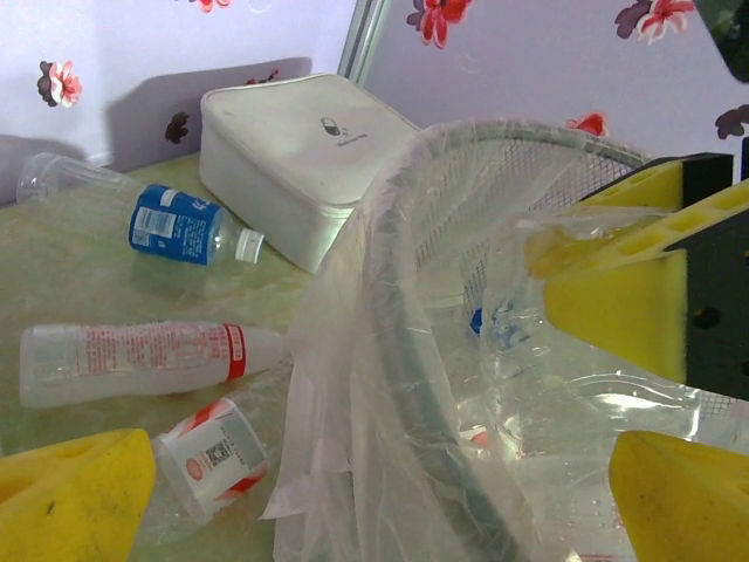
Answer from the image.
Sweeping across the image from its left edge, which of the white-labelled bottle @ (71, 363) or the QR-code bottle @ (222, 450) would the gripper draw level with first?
the white-labelled bottle
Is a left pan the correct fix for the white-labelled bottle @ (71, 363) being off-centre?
yes
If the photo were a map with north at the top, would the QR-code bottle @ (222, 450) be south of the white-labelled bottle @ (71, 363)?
yes
